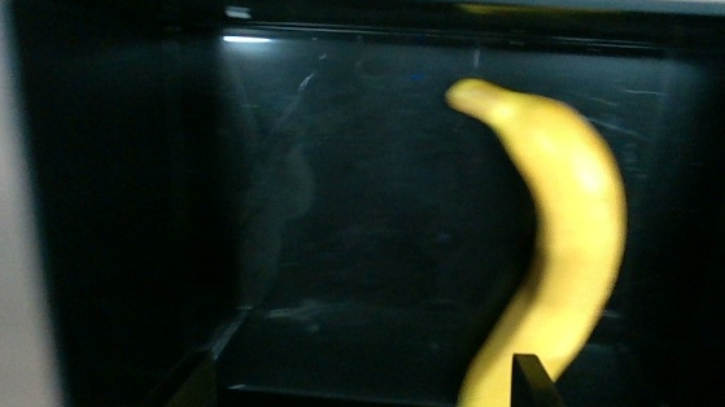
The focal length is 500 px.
Operator: If I'm looking through this camera, how far away is the banana seen at column 567, row 166?
A. 226 millimetres
B. 148 millimetres
Robot: A.
Operator: State whether the banana seen at column 567, row 166 appears left or right of the gripper.
A. right
B. left
Robot: A.
